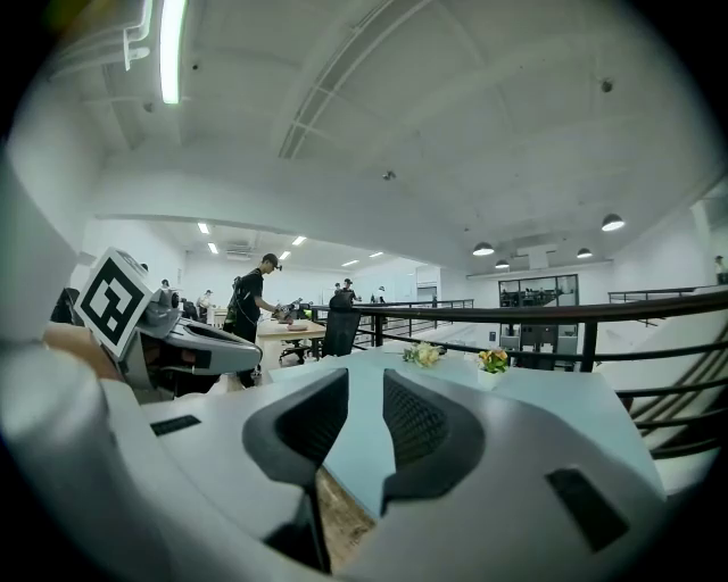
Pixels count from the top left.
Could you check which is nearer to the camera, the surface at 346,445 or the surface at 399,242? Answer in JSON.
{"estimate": "surface at 346,445"}
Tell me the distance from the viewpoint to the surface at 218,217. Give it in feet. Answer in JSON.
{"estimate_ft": 6.1}
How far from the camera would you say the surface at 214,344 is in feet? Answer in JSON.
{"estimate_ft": 0.4}
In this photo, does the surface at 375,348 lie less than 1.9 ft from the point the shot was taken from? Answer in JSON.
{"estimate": false}
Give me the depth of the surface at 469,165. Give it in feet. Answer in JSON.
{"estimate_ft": 8.0}
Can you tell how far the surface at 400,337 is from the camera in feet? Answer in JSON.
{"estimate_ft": 4.1}
